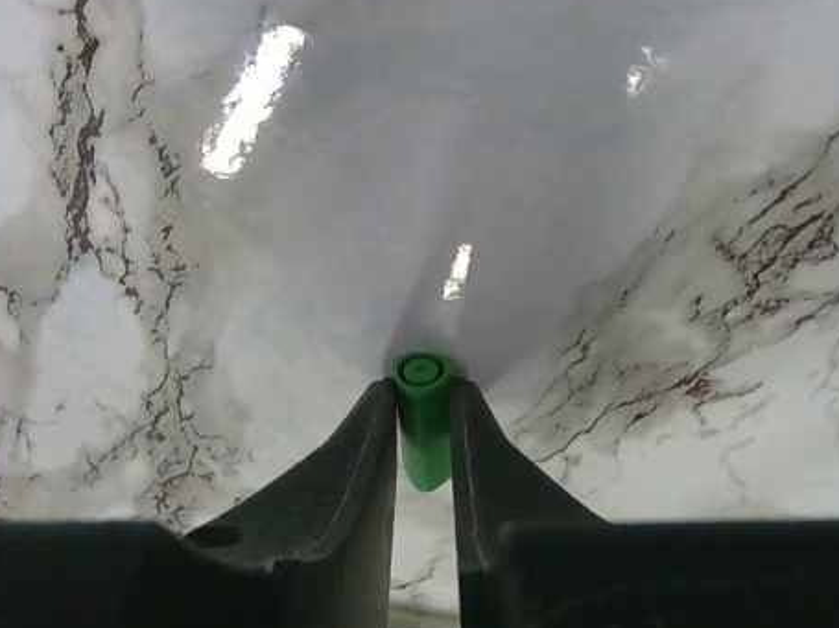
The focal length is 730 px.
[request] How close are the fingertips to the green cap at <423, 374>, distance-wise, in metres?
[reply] The fingertips are 0.007 m from the green cap at <423, 374>.
